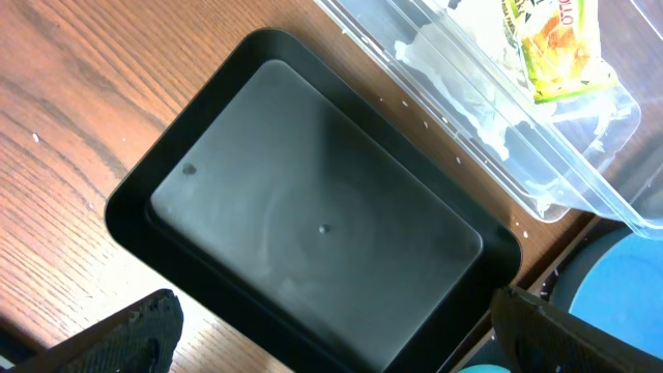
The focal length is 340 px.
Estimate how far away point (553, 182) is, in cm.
25.7
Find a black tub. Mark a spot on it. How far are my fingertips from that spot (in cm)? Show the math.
Where the fingertips would meet: pixel (330, 306), depth ≈ 9.5 cm
Black tub: pixel (282, 205), depth ≈ 27.8 cm
Ahead = object depth - fingertip depth = 27.8 - 9.5 = 18.3 cm
Right of the fingertips ≈ -4.2 cm
Down from the fingertips ≈ -1.8 cm
Distance = √(ahead² + right² + down²) = √(18.3² + (-4.2)² + (-1.8)²) = 18.9 cm
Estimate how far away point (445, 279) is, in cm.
29.9
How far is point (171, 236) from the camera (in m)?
0.27
